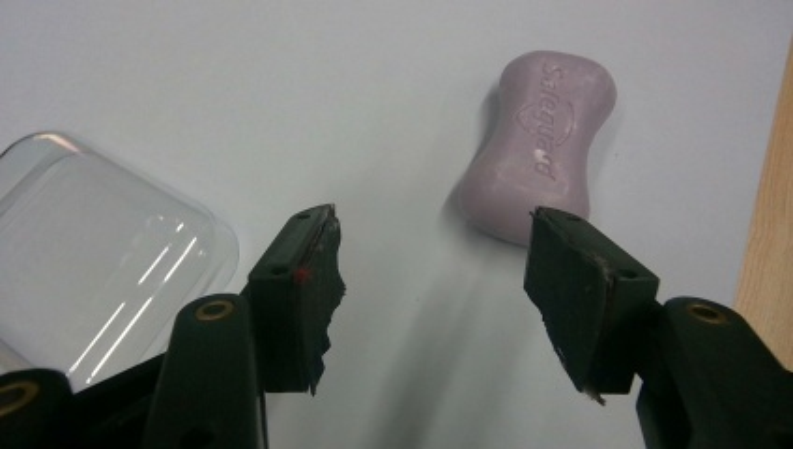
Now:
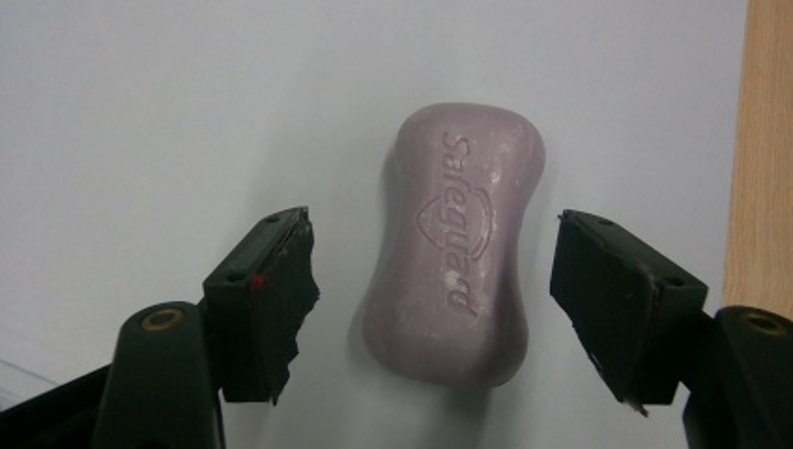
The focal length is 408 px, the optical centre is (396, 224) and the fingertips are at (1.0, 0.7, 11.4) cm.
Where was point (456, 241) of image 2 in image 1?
[545, 131]
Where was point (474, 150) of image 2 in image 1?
[565, 77]
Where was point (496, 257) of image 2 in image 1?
[573, 148]
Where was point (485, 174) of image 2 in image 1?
[572, 93]
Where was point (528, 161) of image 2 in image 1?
[605, 92]
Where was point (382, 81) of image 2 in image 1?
[489, 44]
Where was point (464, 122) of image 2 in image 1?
[559, 59]
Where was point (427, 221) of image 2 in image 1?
[524, 117]
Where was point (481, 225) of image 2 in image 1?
[565, 124]
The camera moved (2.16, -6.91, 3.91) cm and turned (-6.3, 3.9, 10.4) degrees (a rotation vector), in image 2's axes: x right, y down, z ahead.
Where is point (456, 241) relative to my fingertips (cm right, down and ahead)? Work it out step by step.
Same point in image 1: (545, 131)
Lens distortion: small
With the camera's turn undone = (545, 131) rotated by (6.3, -3.9, -10.4) degrees = (496, 62)
Disparity in y = 62 − 241 = -179 px
Pixels from centre = 62 − 224 = -162 px
Depth = (focal length × move down − pixels from centre × move ahead) ÷ disparity = (408 × (-6.91) − (-162) × 3.91) ÷ (-179) = (-2819.28 − (-633.42)) ÷ (-179) = -2185.86 ÷ (-179) = 12.2 cm
Right of the camera = (x − centre x) × depth ÷ focal length = (456 − 396) × 12.2 ÷ 408 = 1.8 cm
Down from the camera = (y − centre y) × depth ÷ focal length = (241 − 224) × 12.2 ÷ 408 = 0.5 cm
From the fingertips = (right, down, depth) − fingertips = (1.8, 0.5, 12.2) − (1.0, 0.7, 11.4) = (0.8, -0.2, 0.8) cm
Is that point where the fingertips would close? maybe
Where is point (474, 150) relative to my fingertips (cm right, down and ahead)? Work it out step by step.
Same point in image 1: (565, 77)
Lens distortion: small
With the camera's turn undone = (565, 77) rotated by (6.3, -3.9, -10.4) degrees = (507, 1)
Disparity in y = 1 − 150 = -149 px
Pixels from centre = 1 − 224 = -223 px
Depth = (focal length × move down − pixels from centre × move ahead) ÷ disparity = (408 × (-6.91) − (-223) × 3.91) ÷ (-149) = (-2819.28 − (-871.93)) ÷ (-149) = -1947.35 ÷ (-149) = 13.1 cm
Right of the camera = (x − centre x) × depth ÷ focal length = (474 − 396) × 13.1 ÷ 408 = 2.5 cm
Down from the camera = (y − centre y) × depth ÷ focal length = (150 − 224) × 13.1 ÷ 408 = -2.4 cm
From the fingertips = (right, down, depth) − fingertips = (2.5, -2.4, 13.1) − (1.0, 0.7, 11.4) = (1.5, -3.1, 1.7) cm
Is that point where the fingertips would close? no
